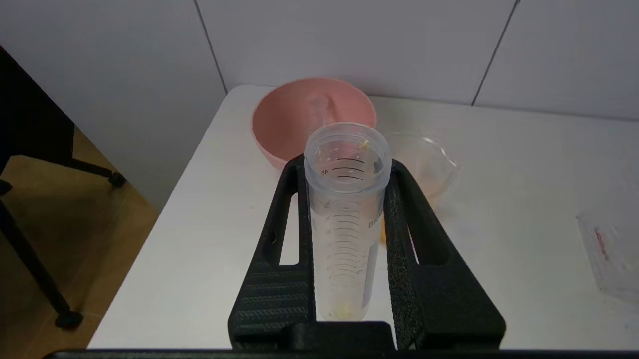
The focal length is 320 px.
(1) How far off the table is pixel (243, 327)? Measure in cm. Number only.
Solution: 27.7
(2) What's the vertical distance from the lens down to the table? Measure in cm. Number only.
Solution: 34.9
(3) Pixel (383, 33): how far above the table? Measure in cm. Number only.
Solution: 10.9
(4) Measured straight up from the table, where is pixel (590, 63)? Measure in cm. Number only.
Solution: 8.1
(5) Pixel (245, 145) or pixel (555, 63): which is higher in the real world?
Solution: pixel (555, 63)
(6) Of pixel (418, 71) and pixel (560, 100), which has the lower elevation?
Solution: pixel (560, 100)
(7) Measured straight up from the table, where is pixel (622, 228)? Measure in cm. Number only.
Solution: 0.0
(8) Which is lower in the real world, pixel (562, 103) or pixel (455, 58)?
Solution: pixel (562, 103)
